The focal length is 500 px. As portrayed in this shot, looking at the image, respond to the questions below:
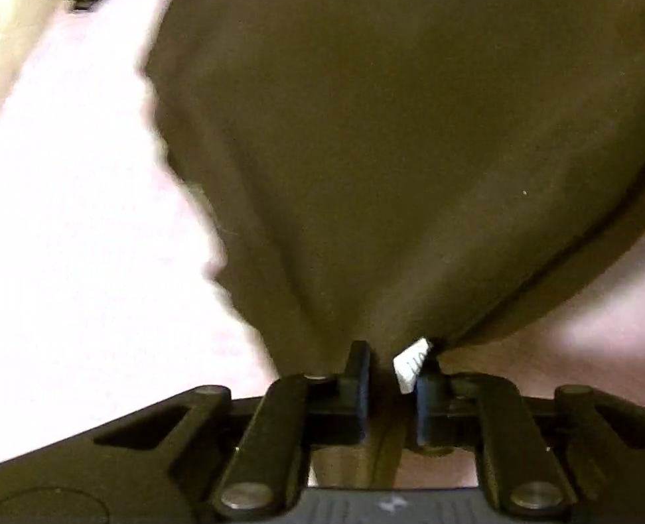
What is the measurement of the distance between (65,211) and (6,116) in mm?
684

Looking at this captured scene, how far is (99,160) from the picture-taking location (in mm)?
461

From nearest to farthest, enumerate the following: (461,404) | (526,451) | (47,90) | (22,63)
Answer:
(526,451) → (461,404) → (47,90) → (22,63)

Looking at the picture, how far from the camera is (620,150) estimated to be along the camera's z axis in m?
0.133

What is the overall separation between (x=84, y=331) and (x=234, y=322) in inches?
8.33

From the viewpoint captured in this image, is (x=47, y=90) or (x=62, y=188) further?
(x=47, y=90)

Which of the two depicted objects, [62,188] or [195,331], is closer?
[195,331]

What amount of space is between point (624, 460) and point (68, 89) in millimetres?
751

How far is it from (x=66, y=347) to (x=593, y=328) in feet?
1.441

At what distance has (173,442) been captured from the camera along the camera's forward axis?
0.077m

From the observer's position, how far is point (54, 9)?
2.856 feet

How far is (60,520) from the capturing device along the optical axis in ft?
0.180

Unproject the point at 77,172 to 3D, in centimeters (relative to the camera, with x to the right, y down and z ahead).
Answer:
(-27.6, -9.5, 50.0)

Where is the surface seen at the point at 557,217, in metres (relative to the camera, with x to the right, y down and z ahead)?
(0.074, -0.014, 0.146)

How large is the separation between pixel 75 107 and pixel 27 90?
1.394 feet

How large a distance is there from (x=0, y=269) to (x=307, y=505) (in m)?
0.779

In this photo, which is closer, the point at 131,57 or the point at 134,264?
the point at 134,264

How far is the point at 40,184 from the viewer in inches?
23.37

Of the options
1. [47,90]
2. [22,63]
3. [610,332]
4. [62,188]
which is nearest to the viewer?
[610,332]

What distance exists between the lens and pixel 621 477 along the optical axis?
0.057 m

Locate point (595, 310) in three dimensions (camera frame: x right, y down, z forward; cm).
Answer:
(9.6, 1.8, 15.7)

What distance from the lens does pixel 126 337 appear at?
35.1 centimetres

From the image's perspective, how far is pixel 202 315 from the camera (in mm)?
294
